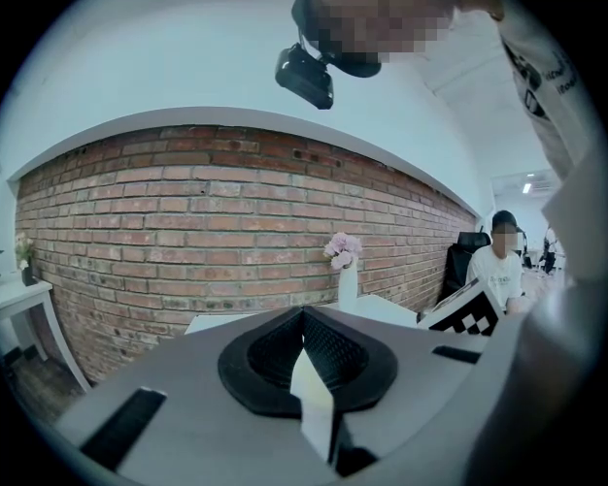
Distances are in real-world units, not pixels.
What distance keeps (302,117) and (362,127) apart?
0.255 meters

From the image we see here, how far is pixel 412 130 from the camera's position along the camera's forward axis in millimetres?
595

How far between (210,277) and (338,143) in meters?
0.695

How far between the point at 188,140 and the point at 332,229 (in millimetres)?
657

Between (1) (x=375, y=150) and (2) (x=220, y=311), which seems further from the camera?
(1) (x=375, y=150)

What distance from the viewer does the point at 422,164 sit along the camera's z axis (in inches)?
24.53

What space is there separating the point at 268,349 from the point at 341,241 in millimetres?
468

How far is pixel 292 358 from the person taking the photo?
90 mm

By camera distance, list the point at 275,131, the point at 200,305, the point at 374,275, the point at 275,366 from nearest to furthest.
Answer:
the point at 275,366 < the point at 200,305 < the point at 275,131 < the point at 374,275

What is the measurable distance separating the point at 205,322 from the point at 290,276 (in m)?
0.339

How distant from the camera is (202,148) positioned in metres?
0.403

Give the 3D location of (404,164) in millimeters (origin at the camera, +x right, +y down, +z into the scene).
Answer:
(504, -393, 596)

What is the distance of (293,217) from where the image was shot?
53.8 centimetres

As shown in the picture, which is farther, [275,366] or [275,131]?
[275,131]

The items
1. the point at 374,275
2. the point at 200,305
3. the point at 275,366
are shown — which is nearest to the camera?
the point at 275,366

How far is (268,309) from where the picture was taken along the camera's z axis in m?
0.517

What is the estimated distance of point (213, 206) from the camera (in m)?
0.437

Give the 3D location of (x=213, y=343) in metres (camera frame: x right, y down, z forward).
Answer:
(-0.045, 0.051, 0.058)

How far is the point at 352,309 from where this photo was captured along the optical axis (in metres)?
0.540

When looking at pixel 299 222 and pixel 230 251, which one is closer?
pixel 230 251

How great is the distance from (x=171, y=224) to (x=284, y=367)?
0.547 meters

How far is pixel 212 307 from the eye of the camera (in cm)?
44.6

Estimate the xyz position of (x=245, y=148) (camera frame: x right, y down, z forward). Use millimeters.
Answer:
(-214, -343, 457)
